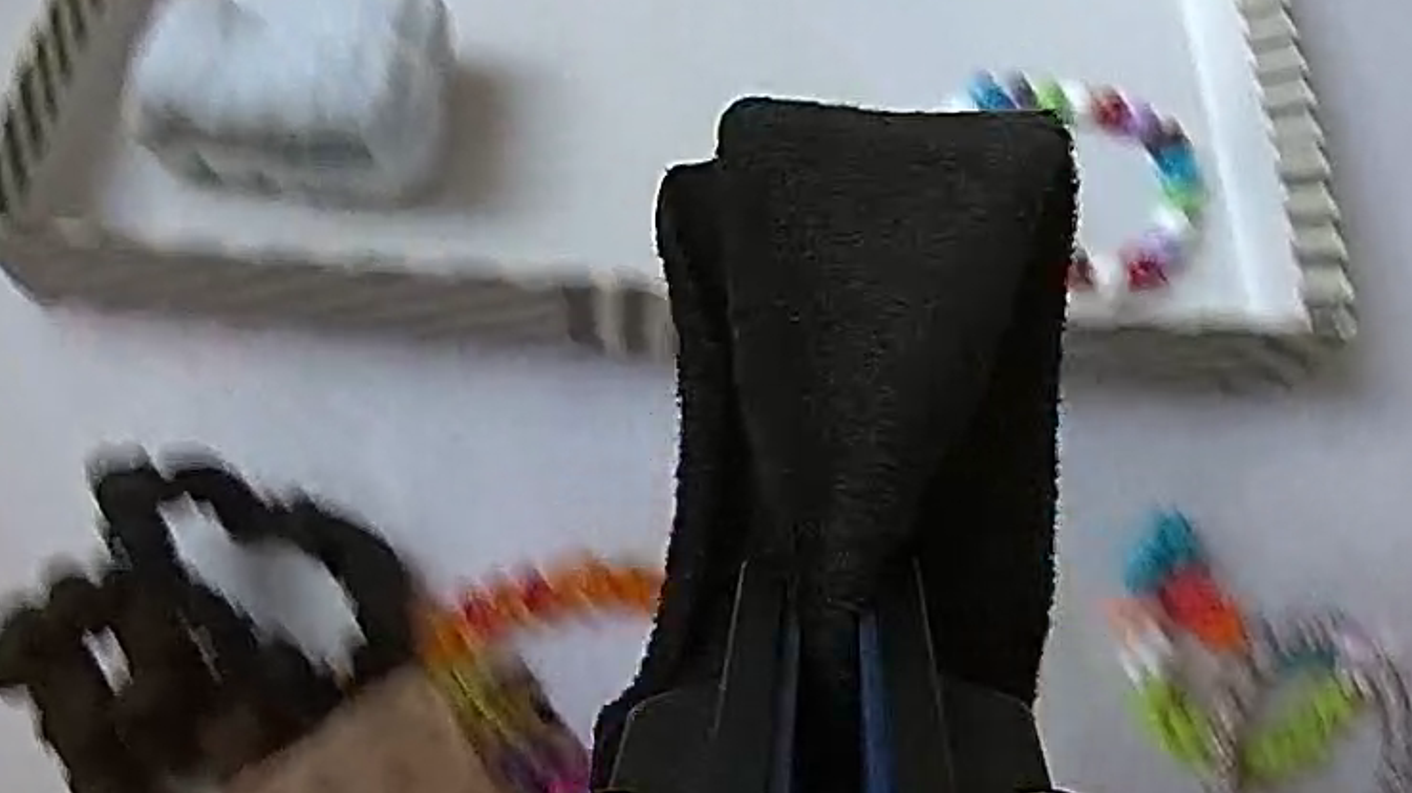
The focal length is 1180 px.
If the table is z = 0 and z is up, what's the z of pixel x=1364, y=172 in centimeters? Its height is 0.0 centimeters.
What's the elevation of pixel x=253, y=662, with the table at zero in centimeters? Its height is 2.6 centimeters.
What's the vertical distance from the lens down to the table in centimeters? It's 25.0 centimeters up.
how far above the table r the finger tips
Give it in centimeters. The drop is 12.0 centimeters.
